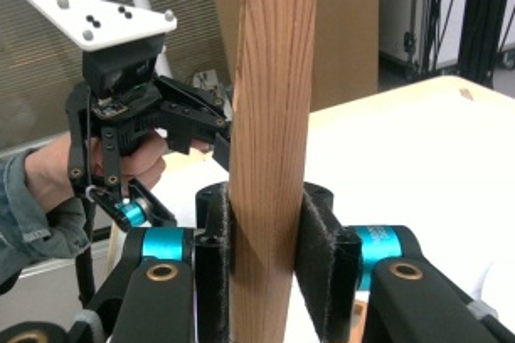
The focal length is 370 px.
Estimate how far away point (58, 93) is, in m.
2.491
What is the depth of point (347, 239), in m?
0.075
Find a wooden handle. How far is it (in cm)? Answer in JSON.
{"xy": [276, 19], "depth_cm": 7.2}
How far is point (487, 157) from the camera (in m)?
0.401
